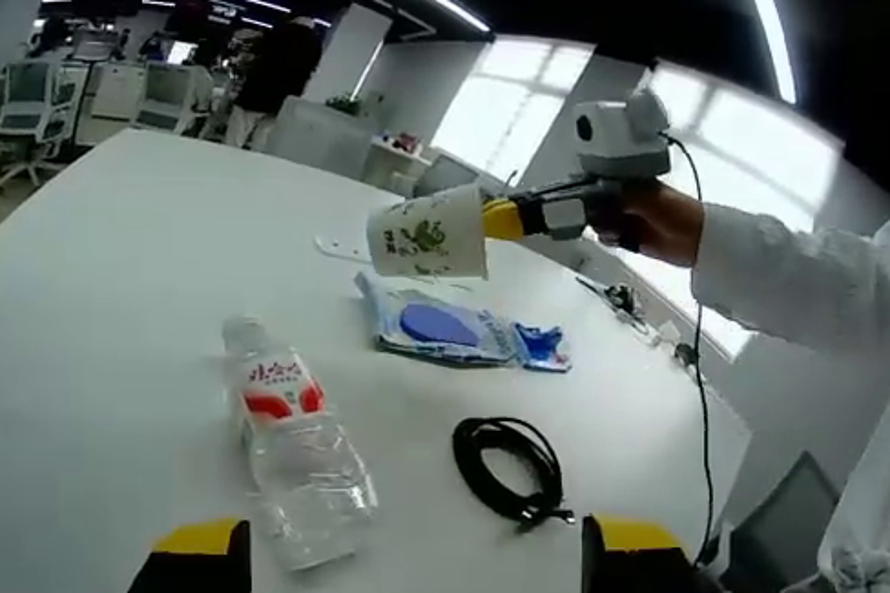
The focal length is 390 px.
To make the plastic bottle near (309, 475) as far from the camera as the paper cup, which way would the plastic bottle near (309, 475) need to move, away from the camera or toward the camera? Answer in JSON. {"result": "away from the camera"}
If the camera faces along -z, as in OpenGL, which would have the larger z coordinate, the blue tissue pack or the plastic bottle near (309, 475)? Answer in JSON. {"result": "the plastic bottle"}
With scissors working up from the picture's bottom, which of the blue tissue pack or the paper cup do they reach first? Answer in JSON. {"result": "the blue tissue pack"}
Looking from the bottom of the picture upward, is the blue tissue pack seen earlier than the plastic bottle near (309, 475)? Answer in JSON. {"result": "no"}
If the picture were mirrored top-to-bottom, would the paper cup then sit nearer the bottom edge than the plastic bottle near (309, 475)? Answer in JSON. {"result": "yes"}
